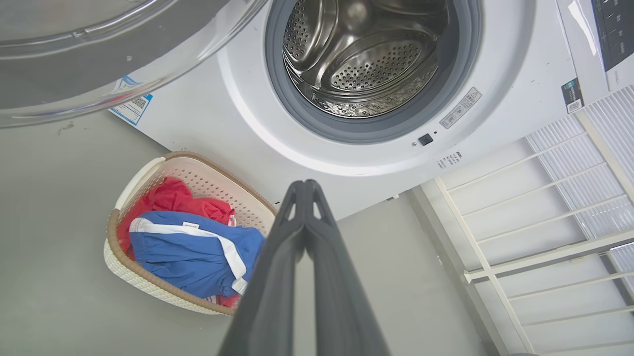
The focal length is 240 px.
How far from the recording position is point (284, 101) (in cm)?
46.4

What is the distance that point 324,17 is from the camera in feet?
2.231

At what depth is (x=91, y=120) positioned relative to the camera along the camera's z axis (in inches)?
19.39

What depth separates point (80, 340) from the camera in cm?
34.6

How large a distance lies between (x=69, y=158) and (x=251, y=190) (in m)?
0.341

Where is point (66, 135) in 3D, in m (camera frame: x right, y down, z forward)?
(-0.480, -0.069, 0.449)

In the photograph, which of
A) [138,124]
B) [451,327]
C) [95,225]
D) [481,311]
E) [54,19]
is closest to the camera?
[54,19]

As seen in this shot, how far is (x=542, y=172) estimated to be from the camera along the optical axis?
151.5cm

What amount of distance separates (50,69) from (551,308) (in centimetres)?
237.5

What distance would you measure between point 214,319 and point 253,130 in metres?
0.399

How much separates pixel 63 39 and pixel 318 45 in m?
0.642

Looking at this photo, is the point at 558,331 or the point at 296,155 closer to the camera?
the point at 296,155

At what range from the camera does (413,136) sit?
0.494 m

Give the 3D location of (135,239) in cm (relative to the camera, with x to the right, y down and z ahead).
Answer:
(-29.5, 11.3, 39.3)

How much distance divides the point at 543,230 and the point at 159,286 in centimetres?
208.9

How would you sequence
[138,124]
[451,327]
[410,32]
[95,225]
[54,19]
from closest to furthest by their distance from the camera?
[54,19] < [95,225] < [138,124] < [410,32] < [451,327]

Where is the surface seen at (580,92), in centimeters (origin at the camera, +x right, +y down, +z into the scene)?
(44.7, -13.3, 38.2)

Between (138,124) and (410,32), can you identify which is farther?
(410,32)

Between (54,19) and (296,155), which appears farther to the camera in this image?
(296,155)

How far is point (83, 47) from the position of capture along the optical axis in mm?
210

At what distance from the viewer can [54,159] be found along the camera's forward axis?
419 millimetres

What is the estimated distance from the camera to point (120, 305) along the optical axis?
39.9 centimetres

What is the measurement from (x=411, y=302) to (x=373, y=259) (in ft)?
1.016
